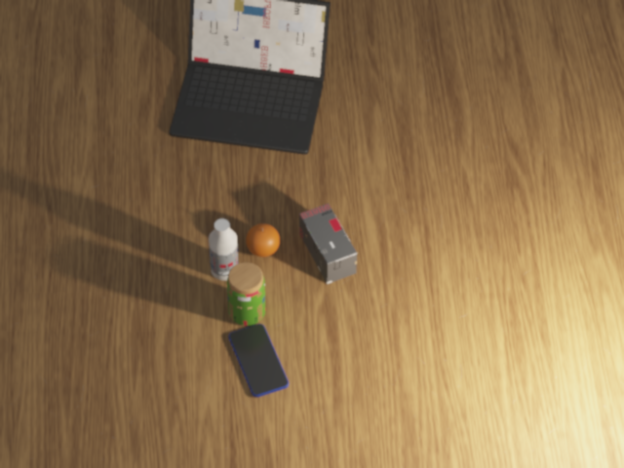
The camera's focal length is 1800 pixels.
Prompt: What's the 3D distance the laptop seen at (253,73) to the phone seen at (258,360)?
a) 0.18 meters
b) 0.73 meters
c) 0.37 meters
Response: b)

Prompt: How far off is the jar seen at (246,293) from whoever took this picture?
a) 3.46 meters
b) 1.04 meters
c) 1.89 meters
Response: a)

Prompt: Tell me the distance from the viewpoint to the phone seen at (258,360).
a) 3.49 meters
b) 2.18 meters
Response: a)

Prompt: What distance is there between the jar seen at (246,293) and the bottle seen at (222,250)?
a) 0.12 meters
b) 0.22 meters
c) 0.73 meters
d) 0.40 meters
Response: a)

Prompt: What distance is pixel (169,320) from the camera at?
a) 6.22 meters
b) 3.55 meters
c) 2.03 meters
d) 10.89 meters
Response: b)

Prompt: Where along the depth axis is the laptop seen at (253,73), counting from the camera?
a) 3.92 meters
b) 6.31 meters
Response: a)

Prompt: Please tell me the depth of the bottle seen at (222,250) as seen from the camera.
a) 0.78 meters
b) 3.53 meters
c) 1.66 meters
d) 7.51 meters
Response: b)

